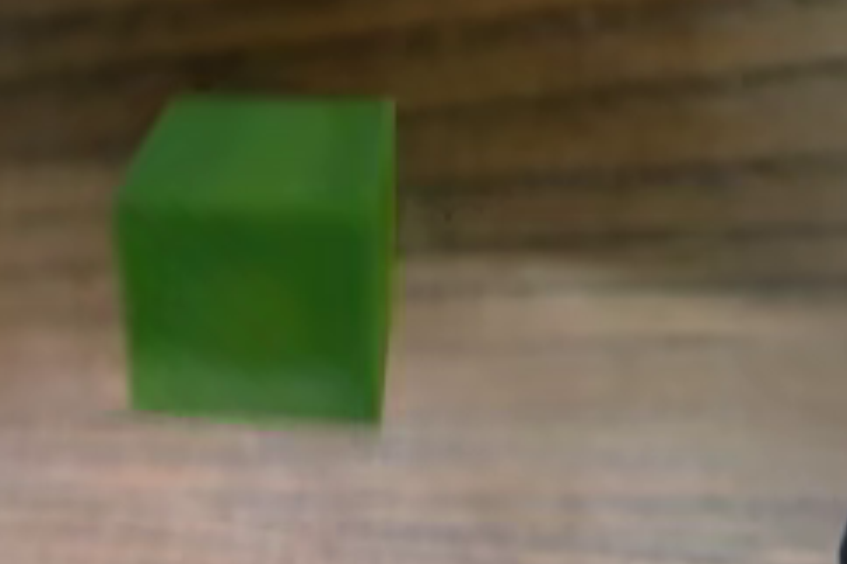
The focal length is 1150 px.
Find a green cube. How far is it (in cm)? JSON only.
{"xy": [260, 183], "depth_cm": 11.2}
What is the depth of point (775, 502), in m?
0.145
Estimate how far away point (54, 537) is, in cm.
16.2
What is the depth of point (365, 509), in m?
0.153
